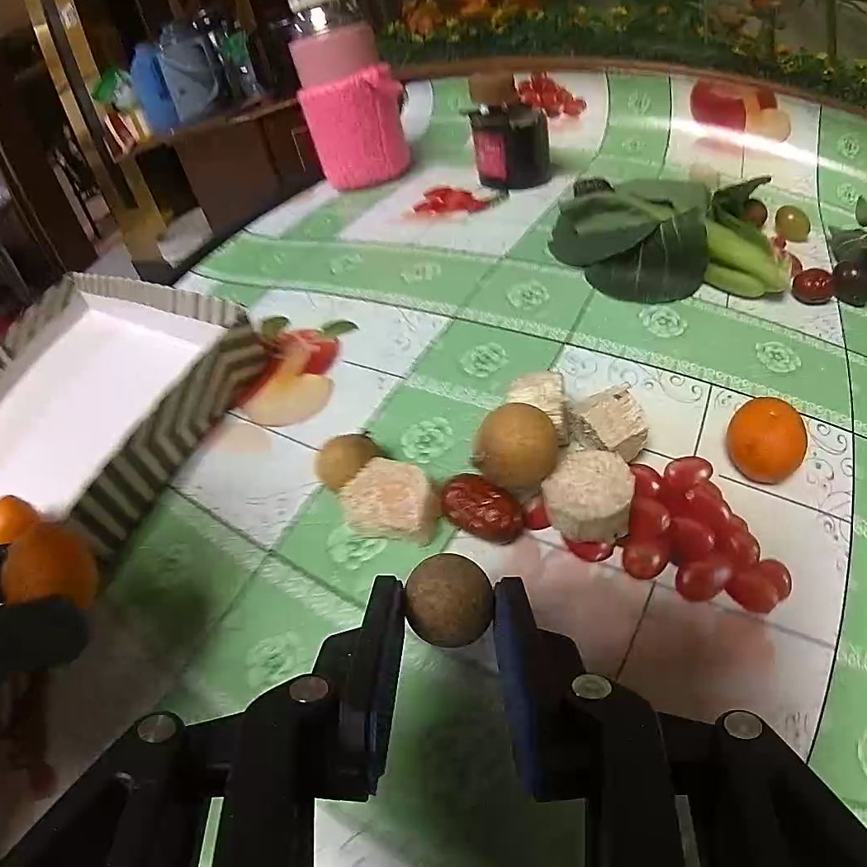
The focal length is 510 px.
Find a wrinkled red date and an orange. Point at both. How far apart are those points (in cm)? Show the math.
Wrinkled red date: at (474, 505), depth: about 16.0 cm
Orange: at (768, 434), depth: about 14.7 cm
Gap across the image: about 10.2 cm
Depth gap = 16.0 - 14.7 = 1.3 cm
Total distance = sqrt(gap across the image^2 + depth gap^2) = sqrt(10.2^2 + 1.3^2) = 10.3 cm
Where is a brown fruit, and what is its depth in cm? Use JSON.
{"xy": [447, 591], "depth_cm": 11.4}
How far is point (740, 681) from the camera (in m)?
0.122
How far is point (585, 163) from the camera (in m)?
0.360
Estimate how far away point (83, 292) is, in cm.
30.6
